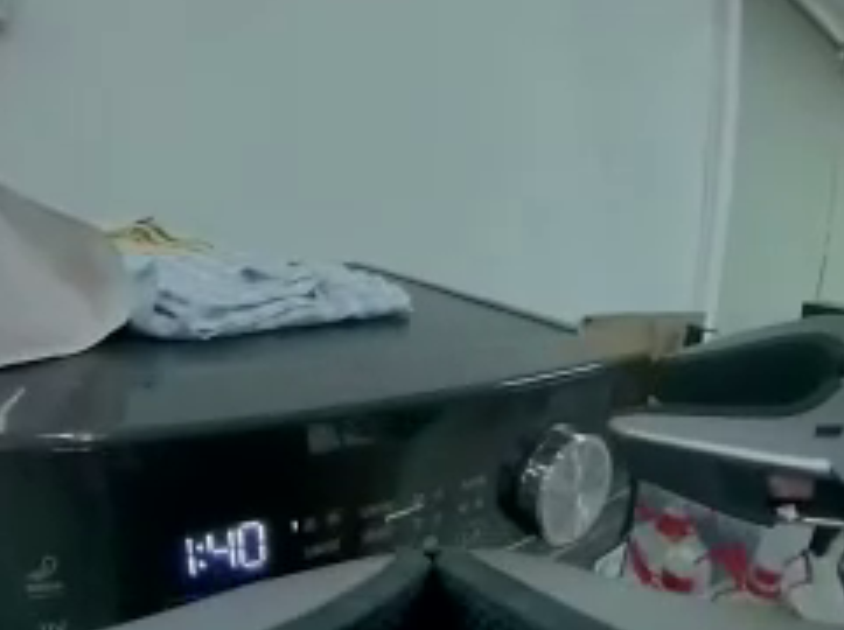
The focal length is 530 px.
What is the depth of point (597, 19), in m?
1.257
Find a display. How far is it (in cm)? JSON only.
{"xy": [218, 558], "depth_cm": 18.0}
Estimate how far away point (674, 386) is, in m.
0.222
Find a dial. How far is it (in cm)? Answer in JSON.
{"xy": [562, 495], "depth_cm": 26.1}
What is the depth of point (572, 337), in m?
0.357
